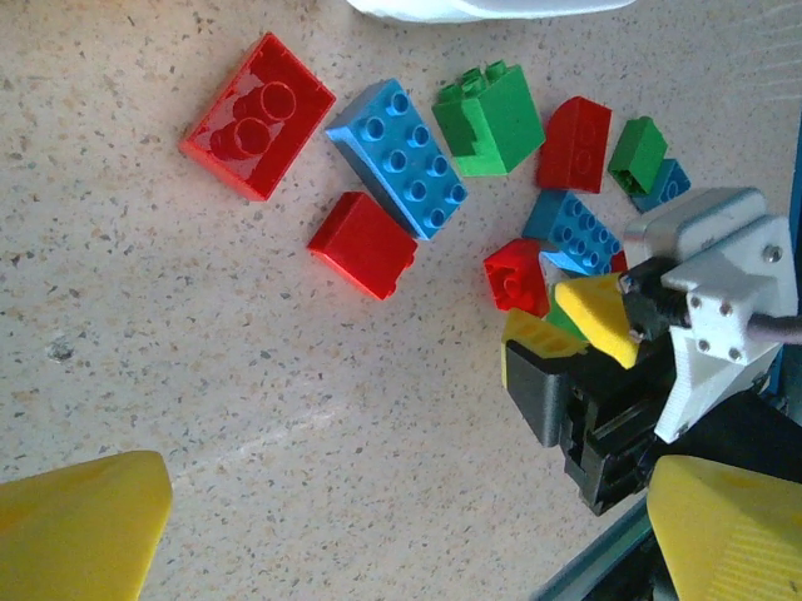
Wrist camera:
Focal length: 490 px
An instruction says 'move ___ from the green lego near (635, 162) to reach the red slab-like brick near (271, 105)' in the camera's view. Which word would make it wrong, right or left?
right
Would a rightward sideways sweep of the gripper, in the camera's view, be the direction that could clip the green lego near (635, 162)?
yes
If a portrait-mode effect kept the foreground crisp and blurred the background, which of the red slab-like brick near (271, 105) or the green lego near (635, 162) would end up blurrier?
the green lego
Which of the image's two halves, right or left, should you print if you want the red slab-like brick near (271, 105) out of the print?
right
